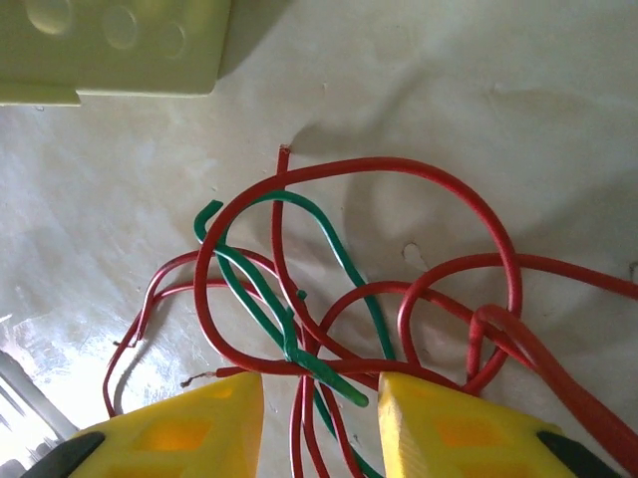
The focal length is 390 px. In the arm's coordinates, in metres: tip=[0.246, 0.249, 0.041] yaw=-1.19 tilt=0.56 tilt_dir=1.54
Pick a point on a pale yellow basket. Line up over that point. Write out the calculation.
Pale yellow basket: pixel (65, 49)
Going straight down, the gripper lands at: (326, 386)
Gap right in the image: about -0.054 m
Gap up in the image: about 0.078 m
Image right, in the arm's axes = (cos(yaw), sin(yaw)) = (cos(-1.19), sin(-1.19)) = (0.372, -0.928)
Image up, in the arm's axes = (-sin(yaw), cos(yaw)) = (0.928, 0.372)
Move = gap right * image right + gap up * image up = -0.054 * (0.372, -0.928) + 0.078 * (0.928, 0.372) = (0.052, 0.079) m
Goal = tip + move = (0.246, 0.249) + (0.052, 0.079) = (0.298, 0.328) m
Distance to move = sqrt(0.052^2 + 0.079^2) = 0.095 m
Already lined up (within 0.02 m)? 0.095 >= 0.02, so no
